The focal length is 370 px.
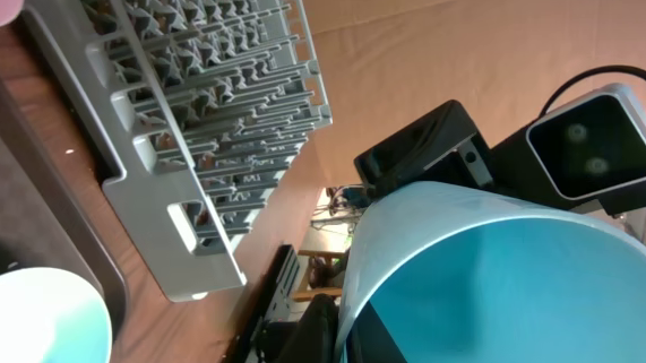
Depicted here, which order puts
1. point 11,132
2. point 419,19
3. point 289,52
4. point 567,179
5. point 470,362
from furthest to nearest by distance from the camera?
point 419,19, point 289,52, point 11,132, point 567,179, point 470,362

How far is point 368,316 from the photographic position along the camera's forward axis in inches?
3.05

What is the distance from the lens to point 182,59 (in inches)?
18.60

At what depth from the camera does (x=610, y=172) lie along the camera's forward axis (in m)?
0.16

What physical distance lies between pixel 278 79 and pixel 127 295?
0.45 m

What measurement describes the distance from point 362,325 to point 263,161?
510 mm

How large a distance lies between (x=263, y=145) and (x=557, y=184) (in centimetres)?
45.6

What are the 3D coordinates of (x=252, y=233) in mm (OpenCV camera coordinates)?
(-117, 87, 620)

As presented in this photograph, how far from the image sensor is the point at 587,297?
0.09 meters

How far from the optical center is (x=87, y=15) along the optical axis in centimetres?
28.7

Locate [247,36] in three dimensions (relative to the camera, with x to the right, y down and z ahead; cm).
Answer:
(-13.2, -25.4, 64.8)

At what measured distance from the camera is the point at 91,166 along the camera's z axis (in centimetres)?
34.7

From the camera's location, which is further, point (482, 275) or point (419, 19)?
point (419, 19)

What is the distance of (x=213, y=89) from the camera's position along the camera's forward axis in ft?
1.72

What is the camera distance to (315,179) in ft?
3.14

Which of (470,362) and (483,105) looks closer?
(470,362)

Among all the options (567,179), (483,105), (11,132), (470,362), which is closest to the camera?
(470,362)

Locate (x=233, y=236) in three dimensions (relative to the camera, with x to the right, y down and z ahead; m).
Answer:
(-0.103, 0.064, 0.427)

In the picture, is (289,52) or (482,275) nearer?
(482,275)

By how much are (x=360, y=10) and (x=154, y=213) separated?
2.124 feet

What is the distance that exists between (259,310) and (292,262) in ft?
0.48

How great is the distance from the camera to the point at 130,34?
0.28m

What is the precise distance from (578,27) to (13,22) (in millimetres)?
898
